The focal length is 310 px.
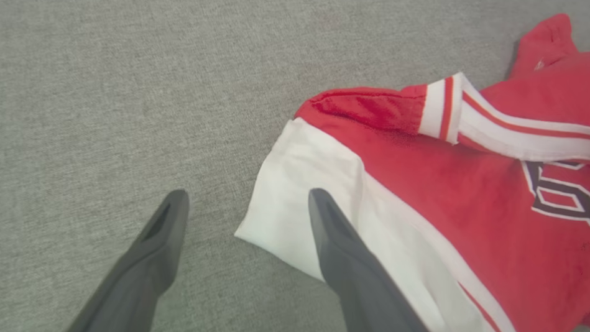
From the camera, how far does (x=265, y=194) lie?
15.0 centimetres

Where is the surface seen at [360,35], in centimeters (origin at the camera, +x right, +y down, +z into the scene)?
(4.5, -9.1, 21.9)

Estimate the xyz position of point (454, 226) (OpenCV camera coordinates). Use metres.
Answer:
(0.083, 0.032, 0.165)

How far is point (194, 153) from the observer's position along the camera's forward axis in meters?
0.155

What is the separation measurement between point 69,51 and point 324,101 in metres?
0.153

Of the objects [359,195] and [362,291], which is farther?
[359,195]

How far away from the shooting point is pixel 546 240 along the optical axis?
168mm

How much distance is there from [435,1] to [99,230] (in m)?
0.288

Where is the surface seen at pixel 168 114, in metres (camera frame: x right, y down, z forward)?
(-0.069, -0.029, 0.161)

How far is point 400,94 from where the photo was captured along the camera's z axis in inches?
6.20

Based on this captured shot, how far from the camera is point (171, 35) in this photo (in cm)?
18.5

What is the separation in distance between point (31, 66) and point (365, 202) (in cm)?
20.2

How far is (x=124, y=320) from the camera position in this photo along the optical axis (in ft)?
0.185

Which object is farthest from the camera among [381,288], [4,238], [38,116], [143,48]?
[143,48]

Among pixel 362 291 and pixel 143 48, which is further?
pixel 143 48

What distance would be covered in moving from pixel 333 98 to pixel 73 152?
138mm

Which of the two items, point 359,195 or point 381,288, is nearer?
point 381,288

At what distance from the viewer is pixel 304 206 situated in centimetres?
14.8

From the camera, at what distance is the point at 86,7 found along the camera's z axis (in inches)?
7.21

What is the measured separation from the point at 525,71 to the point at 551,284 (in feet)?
0.471

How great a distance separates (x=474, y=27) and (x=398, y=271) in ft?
0.688

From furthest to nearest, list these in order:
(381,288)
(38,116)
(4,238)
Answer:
(38,116) → (4,238) → (381,288)

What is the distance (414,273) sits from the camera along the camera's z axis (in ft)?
0.470
